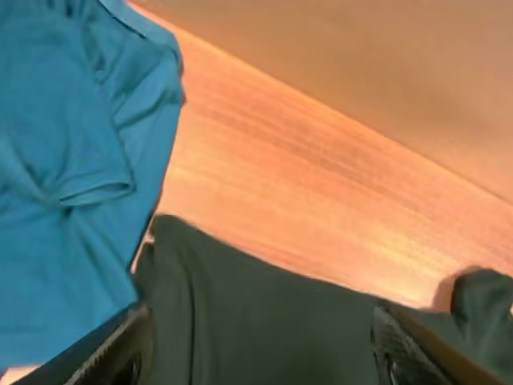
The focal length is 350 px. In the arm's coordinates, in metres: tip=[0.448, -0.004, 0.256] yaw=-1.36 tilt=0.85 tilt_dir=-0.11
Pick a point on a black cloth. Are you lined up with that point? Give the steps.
Black cloth: pixel (276, 320)
Spot straight below the gripper: (169, 314)
Gap right in the picture ≈ 0.110 m
Gap up in the picture ≈ -0.004 m
Picture right, in the arm's axes = (cos(yaw), sin(yaw)) = (cos(-1.36), sin(-1.36)) = (0.209, -0.978)
Picture up, in the arm's axes = (-sin(yaw), cos(yaw)) = (0.978, 0.209)
Move = gap right × picture right + gap up × picture up = 0.110 × (0.209, -0.978) + (-0.004) × (0.978, 0.209) = (0.019, -0.108) m
Target = tip + move = (0.448, -0.004) + (0.019, -0.108) = (0.467, -0.112) m
Length of the move = √(0.019² + (-0.108)²) = 0.110 m
Lined up (within 0.02 m)? 0.110 ≥ 0.02, so no
